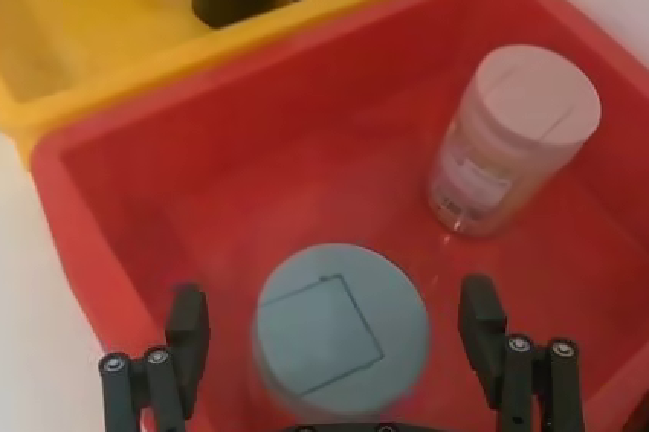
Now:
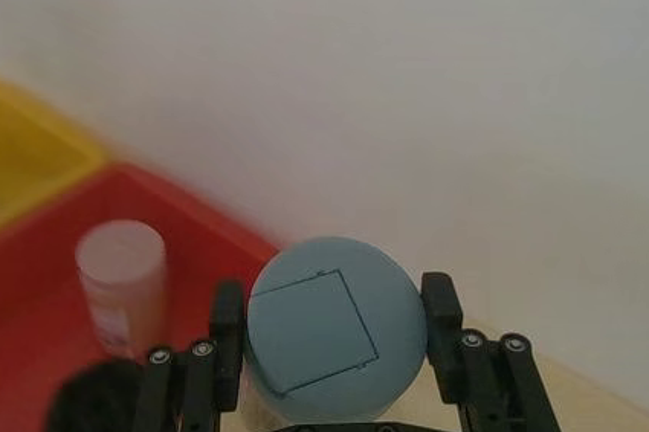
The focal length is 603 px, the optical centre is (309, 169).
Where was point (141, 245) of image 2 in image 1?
[567, 90]
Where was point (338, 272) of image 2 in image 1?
moved
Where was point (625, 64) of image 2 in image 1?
out of view
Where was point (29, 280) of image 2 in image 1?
[352, 91]
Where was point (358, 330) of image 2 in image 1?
moved
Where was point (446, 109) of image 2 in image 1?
out of view
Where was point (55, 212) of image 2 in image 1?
[416, 7]
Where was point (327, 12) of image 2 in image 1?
out of view
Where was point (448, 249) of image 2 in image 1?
out of view
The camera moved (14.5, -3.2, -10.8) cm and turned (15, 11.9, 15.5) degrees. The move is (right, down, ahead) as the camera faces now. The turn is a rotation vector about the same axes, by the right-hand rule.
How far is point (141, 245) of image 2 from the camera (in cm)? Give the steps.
Match in image 1: (567, 90)
Lens distortion: small
With the camera's turn undone = (567, 90) rotated by (-15, -11.9, -15.5) degrees = (421, 202)
Parallax in x = 421 − 141 = 280 px
Pixels from centre = 421 − 309 = 112 px
Depth = (focal length × move right − pixels from centre × move ahead) ÷ parallax = (603 × 14.5 − 112 × (-10.8)) ÷ 280 = (8743.5 − (-1209.6)) ÷ 280 = 9953.1 ÷ 280 = 35.5 cm
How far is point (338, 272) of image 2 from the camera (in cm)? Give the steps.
Match in image 1: it moved, so can't triangulate
Depth by eye ≈ 16.5 cm
